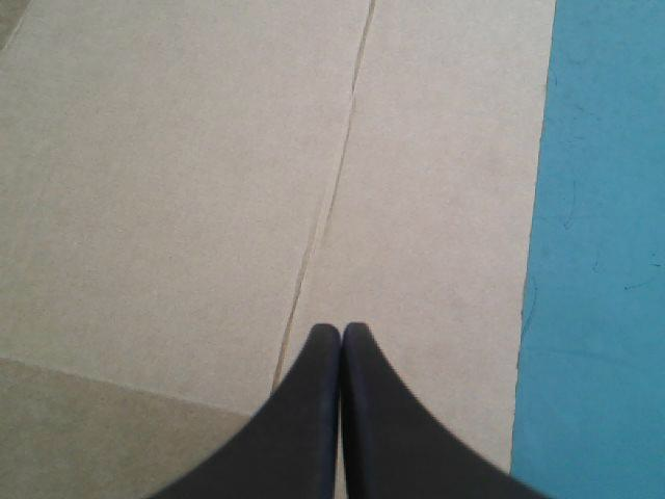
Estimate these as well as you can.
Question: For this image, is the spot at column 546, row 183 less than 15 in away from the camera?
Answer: yep

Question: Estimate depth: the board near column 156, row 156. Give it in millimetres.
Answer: 264 mm

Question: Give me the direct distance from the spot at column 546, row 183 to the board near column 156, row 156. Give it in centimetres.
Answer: 19.7 cm

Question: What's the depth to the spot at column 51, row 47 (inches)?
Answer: 11.3 in

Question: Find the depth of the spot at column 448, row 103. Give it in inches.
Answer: 10.8 in

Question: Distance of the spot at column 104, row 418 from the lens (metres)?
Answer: 0.222 m

